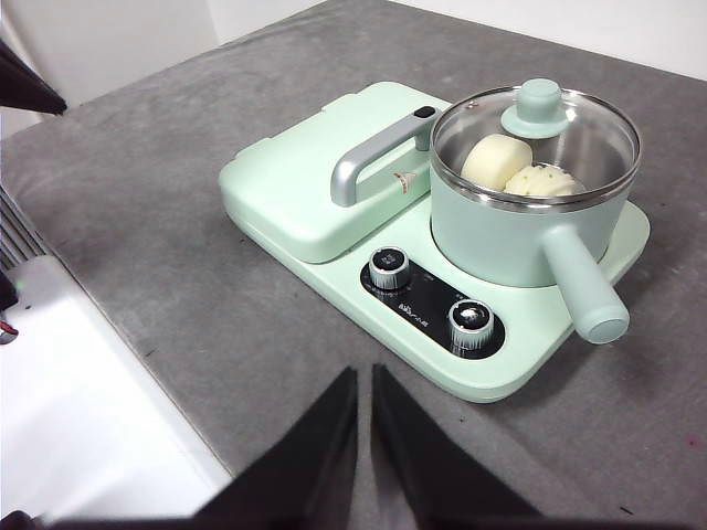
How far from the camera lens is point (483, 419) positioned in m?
0.385

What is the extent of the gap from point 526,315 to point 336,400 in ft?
1.019

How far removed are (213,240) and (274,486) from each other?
1.680 feet

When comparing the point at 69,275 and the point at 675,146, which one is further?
the point at 675,146

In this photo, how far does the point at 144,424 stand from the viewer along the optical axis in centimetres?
40.9

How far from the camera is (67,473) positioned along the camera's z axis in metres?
0.387

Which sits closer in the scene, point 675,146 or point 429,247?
point 429,247

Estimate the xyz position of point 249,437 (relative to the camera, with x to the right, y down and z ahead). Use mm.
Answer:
(-89, 137, 392)

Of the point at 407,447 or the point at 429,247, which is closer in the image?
the point at 407,447

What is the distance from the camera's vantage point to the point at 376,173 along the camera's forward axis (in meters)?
0.448

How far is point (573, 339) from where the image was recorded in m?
0.427

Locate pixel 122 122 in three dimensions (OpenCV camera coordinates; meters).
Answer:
(-0.366, -0.216, 0.763)

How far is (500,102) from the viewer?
413mm

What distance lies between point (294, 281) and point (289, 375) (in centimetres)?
11.0

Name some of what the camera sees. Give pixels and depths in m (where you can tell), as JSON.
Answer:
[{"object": "glass lid", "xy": [538, 127]}, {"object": "small steamer", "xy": [528, 209], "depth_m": 0.345}]

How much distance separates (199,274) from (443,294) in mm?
265

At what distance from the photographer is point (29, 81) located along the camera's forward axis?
338mm

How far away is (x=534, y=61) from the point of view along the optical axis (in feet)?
2.551
